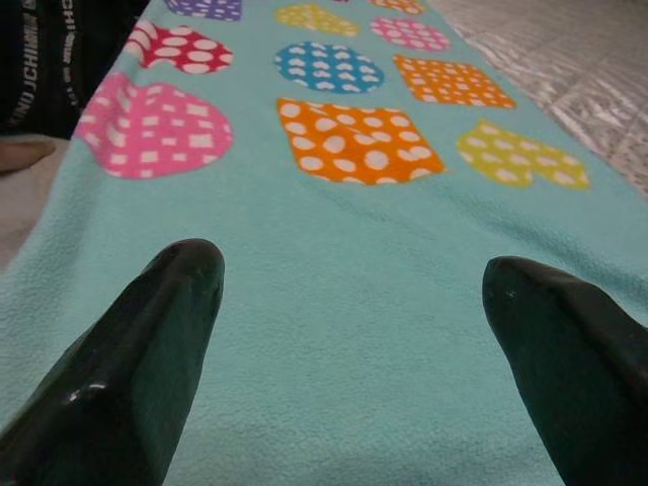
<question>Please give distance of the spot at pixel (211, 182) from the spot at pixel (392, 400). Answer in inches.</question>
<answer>7.4 inches</answer>
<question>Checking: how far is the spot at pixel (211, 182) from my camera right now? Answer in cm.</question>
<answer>29.0 centimeters</answer>
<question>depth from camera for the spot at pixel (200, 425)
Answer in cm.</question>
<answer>17.1 centimeters</answer>
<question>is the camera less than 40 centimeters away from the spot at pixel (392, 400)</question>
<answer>Yes</answer>
